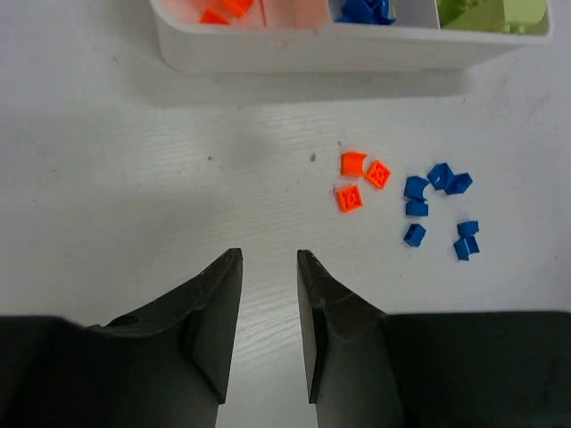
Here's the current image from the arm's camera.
Query: Follow the gripper's pointing line: does it get within 4.9 cm of the white divided plastic tray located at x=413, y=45?
A: Yes
B: No
Result: B
Query: State whether the orange rounded plastic brick located at x=350, y=200 appears left or right of the gripper.
A: left
B: right
Result: B
Query: Along the gripper's axis, how far is the orange rounded plastic brick located at x=350, y=200 ahead of the jaws?
A: 8.5 cm
B: 18.3 cm
Result: A
Query: How far forward is the white divided plastic tray, measured from the fingertips along where the gripper points?
A: 8.7 cm
B: 12.8 cm
C: 5.9 cm
Result: B
